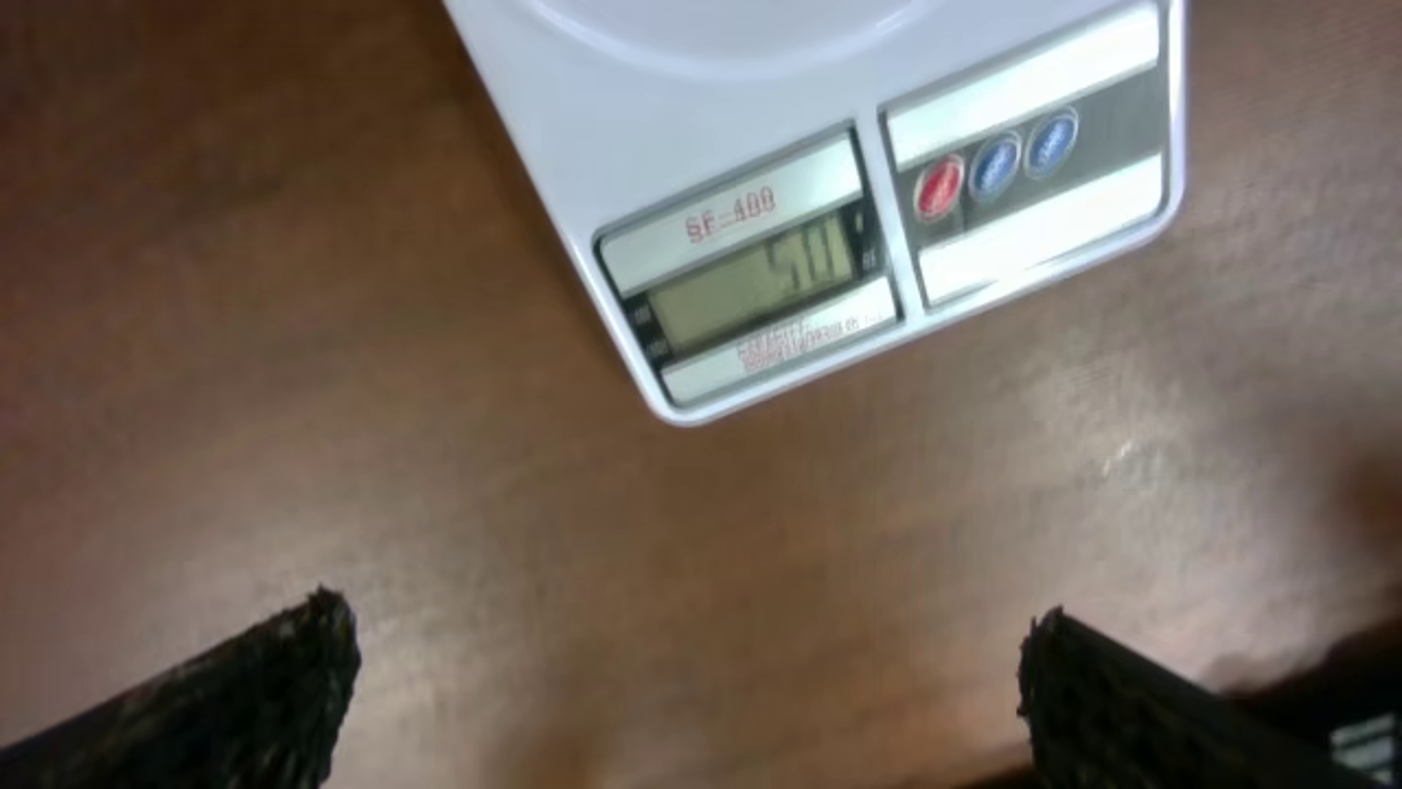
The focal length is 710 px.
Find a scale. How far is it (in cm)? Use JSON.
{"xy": [829, 167], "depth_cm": 16.9}
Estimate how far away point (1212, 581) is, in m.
0.26
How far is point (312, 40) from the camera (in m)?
0.17
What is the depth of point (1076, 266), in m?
0.19
